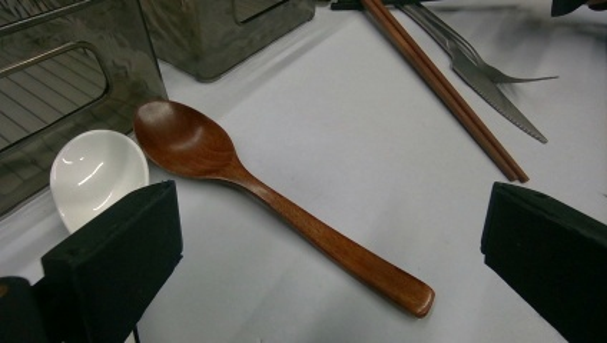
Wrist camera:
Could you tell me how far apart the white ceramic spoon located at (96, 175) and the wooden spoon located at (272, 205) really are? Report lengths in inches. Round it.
approx 3in
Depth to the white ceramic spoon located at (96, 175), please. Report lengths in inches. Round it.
Close to 6in.
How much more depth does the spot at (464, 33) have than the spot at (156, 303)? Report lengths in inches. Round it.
Just about 7in.
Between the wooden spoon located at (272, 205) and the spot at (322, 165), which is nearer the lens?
The wooden spoon located at (272, 205), I think.
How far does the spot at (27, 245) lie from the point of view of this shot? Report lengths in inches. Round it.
Maybe 6in.
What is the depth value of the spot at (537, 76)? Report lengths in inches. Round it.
11in or so.
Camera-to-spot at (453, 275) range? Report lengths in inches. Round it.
Depth: 6in.
